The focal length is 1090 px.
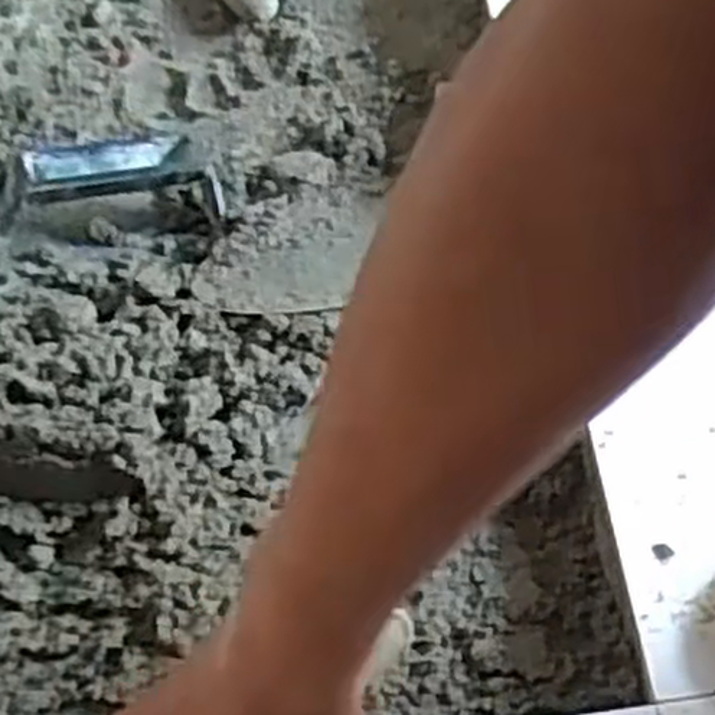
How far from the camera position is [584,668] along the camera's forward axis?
0.468 m

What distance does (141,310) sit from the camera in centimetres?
54.6

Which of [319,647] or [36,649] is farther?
[36,649]

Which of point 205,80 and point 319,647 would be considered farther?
point 205,80

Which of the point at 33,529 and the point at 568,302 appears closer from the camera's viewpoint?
the point at 568,302

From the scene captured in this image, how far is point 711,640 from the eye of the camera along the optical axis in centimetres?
44.5

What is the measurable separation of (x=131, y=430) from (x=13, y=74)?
335mm

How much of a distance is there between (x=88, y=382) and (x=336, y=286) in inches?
5.16

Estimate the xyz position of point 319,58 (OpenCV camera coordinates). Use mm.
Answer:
(-22, -193, 720)

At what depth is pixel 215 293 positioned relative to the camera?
558 millimetres

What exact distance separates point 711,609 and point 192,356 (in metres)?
0.266

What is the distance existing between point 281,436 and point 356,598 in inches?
10.44

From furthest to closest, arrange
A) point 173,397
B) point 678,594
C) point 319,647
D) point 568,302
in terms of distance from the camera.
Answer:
point 173,397 > point 678,594 > point 319,647 > point 568,302

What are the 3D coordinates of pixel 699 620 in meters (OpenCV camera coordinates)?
(0.147, 0.113, 0.449)

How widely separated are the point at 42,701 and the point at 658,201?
1.192ft

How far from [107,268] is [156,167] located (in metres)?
0.058

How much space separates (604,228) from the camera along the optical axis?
0.731 ft

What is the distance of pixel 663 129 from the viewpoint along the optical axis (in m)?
0.209

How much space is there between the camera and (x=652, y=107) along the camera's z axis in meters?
0.206

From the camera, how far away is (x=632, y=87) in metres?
0.204

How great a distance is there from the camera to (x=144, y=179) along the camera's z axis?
571mm

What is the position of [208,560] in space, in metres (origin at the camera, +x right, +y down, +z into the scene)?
(-0.064, 0.089, 0.491)

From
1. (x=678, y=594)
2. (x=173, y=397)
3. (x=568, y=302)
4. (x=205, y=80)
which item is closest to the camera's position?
(x=568, y=302)
